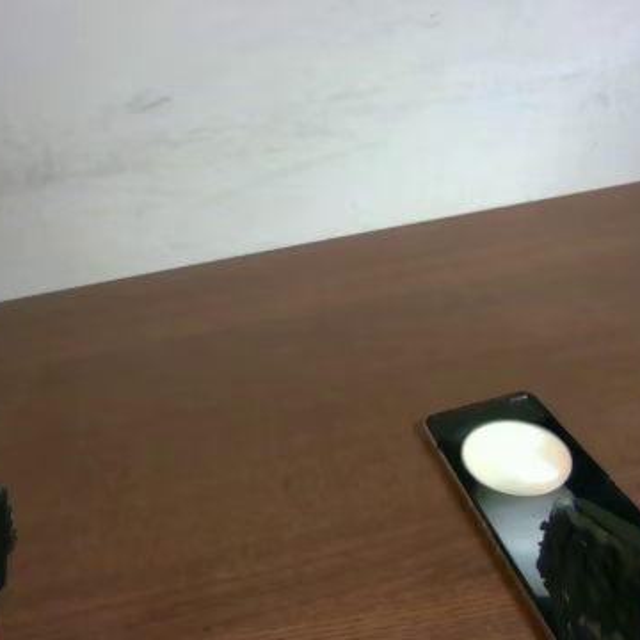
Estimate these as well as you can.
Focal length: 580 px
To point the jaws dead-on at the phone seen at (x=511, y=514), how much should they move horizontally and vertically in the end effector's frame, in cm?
The gripper should go 11.1 centimeters to the right and 14.0 centimeters down.
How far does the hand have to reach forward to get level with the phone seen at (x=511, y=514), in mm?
That'd be 145 millimeters.
